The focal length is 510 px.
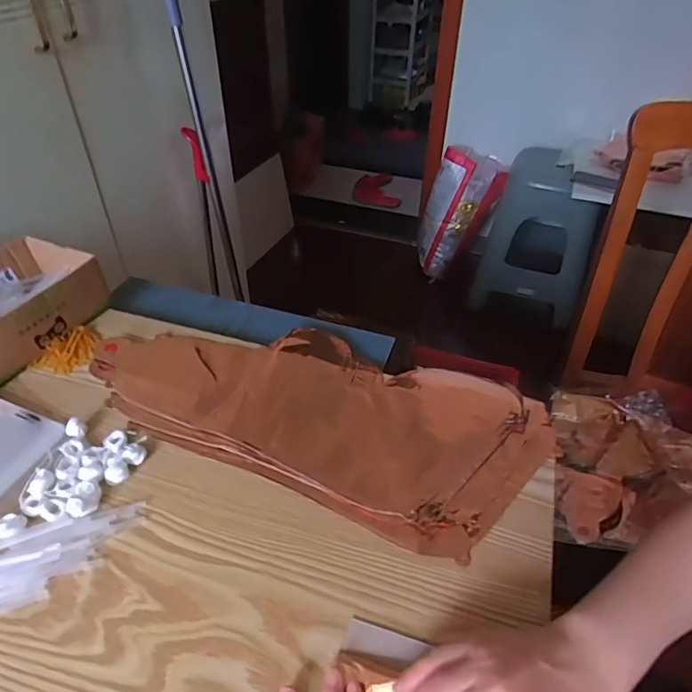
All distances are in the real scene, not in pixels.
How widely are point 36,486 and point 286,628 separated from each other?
0.255 metres

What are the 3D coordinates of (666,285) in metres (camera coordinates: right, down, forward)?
(0.580, -0.110, 0.923)

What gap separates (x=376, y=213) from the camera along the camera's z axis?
2764mm

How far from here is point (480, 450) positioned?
501 millimetres

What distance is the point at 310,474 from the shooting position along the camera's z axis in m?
0.474

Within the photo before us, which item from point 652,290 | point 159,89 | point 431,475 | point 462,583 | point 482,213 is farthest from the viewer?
point 482,213

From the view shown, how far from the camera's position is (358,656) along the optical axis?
360 millimetres

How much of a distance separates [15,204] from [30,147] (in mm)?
117

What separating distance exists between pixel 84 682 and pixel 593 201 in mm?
1794

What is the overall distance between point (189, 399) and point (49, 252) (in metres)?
0.293

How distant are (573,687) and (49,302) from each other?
59.8cm

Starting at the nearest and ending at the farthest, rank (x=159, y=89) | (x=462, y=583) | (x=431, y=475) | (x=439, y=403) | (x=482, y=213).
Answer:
(x=462, y=583) < (x=431, y=475) < (x=439, y=403) < (x=159, y=89) < (x=482, y=213)

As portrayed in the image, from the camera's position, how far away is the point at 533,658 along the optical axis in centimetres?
30.7

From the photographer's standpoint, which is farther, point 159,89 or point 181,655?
point 159,89

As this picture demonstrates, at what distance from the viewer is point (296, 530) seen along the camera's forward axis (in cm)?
43.5

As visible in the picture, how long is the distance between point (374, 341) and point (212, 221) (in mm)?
780

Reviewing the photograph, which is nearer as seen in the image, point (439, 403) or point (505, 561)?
point (505, 561)

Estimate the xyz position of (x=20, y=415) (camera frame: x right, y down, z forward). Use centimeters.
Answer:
(-32.9, 7.0, 51.5)

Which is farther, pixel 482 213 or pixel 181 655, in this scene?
pixel 482 213

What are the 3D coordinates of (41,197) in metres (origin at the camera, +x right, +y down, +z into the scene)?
(-0.573, -0.278, 0.959)

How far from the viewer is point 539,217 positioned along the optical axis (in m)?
1.981

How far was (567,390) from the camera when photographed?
0.983 metres

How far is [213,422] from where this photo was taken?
0.514m
